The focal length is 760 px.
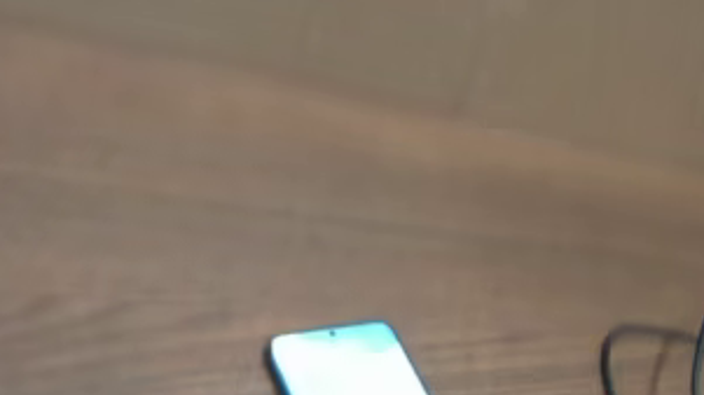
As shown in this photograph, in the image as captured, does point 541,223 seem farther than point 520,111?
No

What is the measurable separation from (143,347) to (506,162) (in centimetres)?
35.4

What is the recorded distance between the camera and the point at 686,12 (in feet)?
2.111

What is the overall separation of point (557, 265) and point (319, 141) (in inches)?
7.65

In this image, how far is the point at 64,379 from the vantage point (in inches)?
13.67

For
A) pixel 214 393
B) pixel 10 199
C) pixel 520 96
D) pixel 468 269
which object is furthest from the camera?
pixel 520 96

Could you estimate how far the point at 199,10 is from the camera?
1.887 ft

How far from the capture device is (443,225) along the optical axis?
1.736ft

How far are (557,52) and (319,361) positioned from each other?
38.4 cm

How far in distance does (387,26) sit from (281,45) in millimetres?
83

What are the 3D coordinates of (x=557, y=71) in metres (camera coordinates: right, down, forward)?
(0.181, -0.110, 0.660)

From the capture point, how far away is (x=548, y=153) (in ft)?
2.178

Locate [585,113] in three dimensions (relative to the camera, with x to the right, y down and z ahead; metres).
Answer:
(0.217, -0.078, 0.694)

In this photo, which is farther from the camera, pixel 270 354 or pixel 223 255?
pixel 223 255

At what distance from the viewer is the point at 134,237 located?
0.429 metres

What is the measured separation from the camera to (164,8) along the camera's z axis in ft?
1.869

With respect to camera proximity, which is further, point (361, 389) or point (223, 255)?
point (223, 255)

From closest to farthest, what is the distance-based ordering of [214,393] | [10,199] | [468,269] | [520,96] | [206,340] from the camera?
[214,393]
[206,340]
[10,199]
[468,269]
[520,96]

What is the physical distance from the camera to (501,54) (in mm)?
641

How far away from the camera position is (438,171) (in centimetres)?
58.1

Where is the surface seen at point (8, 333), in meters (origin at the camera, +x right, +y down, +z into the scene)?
(-0.156, 0.062, 0.357)

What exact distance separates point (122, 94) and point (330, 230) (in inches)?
6.70

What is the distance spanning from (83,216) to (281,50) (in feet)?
0.768
